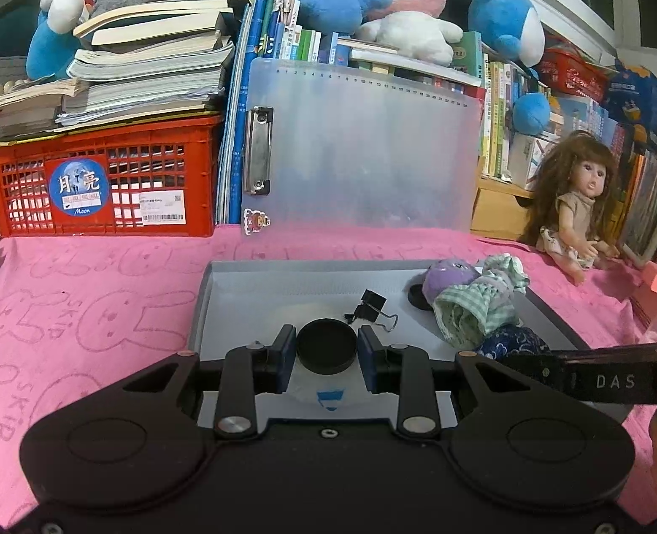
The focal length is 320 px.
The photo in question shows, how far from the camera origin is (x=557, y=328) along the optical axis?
23.1cm

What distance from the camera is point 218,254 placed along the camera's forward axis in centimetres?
33.0

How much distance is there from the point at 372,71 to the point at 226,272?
0.318m

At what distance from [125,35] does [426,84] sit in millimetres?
373

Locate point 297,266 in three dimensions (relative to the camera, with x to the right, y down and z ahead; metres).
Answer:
(-0.026, -0.001, 0.265)

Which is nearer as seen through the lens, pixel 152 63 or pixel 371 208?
pixel 152 63

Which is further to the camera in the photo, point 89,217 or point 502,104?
point 502,104

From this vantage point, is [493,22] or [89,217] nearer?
[89,217]

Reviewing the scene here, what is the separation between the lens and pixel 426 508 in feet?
0.124

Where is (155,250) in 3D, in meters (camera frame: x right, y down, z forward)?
(-0.196, -0.018, 0.318)

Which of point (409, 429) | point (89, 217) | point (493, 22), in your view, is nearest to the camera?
point (409, 429)

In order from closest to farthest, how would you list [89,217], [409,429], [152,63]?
[409,429], [152,63], [89,217]

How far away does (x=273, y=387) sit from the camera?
0.098m

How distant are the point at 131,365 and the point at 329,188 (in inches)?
11.39

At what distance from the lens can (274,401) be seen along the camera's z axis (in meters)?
0.173

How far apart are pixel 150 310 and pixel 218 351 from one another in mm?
83

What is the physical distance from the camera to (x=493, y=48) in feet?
1.260

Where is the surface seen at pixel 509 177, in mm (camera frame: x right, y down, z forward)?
(328, -160, 488)

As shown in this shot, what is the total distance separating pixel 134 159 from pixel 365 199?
0.290 metres

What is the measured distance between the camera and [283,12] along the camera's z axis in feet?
0.890

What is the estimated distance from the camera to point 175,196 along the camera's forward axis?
335mm

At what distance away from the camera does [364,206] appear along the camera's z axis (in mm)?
396

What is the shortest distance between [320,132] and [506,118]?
35.6cm
